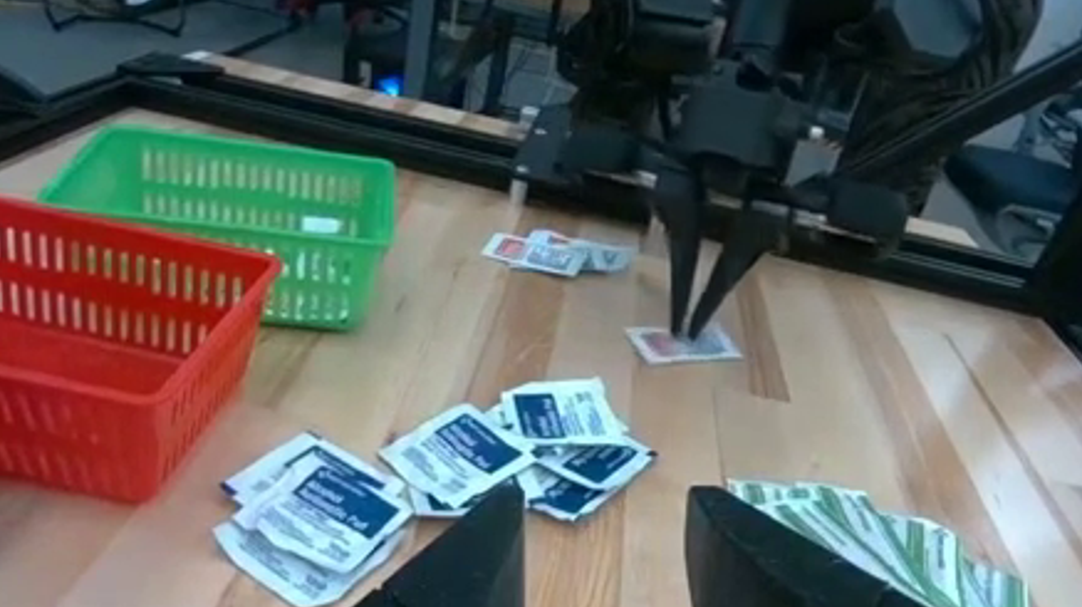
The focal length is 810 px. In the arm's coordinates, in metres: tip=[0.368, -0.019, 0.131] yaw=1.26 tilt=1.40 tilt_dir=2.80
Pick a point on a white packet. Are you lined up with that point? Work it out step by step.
White packet: at (459, 457)
Where the gripper would land if it went straight down: below the picture
Offset right in the picture ≈ -0.025 m
Offset up in the picture ≈ 0.189 m
Picture right, in the arm's axes = (cos(yaw), sin(yaw)) = (cos(1.26), sin(1.26)) = (0.306, 0.952)
Picture up, in the arm's axes = (-sin(yaw), cos(yaw)) = (-0.952, 0.306)
Move = offset right * picture right + offset up * picture up = -0.025 * (0.306, 0.952) + 0.189 * (-0.952, 0.306) = (-0.188, 0.034) m
Target = tip + move = (0.368, -0.019) + (-0.188, 0.034) = (0.180, 0.015) m
Length of the move = sqrt((-0.188)^2 + 0.034^2) = 0.191 m
Lined up (within 0.02 m)? 0.191 >= 0.02, so no
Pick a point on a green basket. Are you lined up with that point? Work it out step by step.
Green basket: at (293, 204)
Where the gripper would land if it went straight down: below the picture
Offset right in the picture ≈ -0.141 m
Offset up in the picture ≈ 0.366 m
Picture right, in the arm's axes = (cos(yaw), sin(yaw)) = (cos(1.26), sin(1.26)) = (0.306, 0.952)
Picture up, in the arm's axes = (-sin(yaw), cos(yaw)) = (-0.952, 0.306)
Move = offset right * picture right + offset up * picture up = -0.141 * (0.306, 0.952) + 0.366 * (-0.952, 0.306) = (-0.392, -0.022) m
Target = tip + move = (0.368, -0.019) + (-0.392, -0.022) = (-0.024, -0.041) m
Length of the move = sqrt((-0.392)^2 + (-0.022)^2) = 0.393 m
Lined up (within 0.02 m)? 0.393 >= 0.02, so no
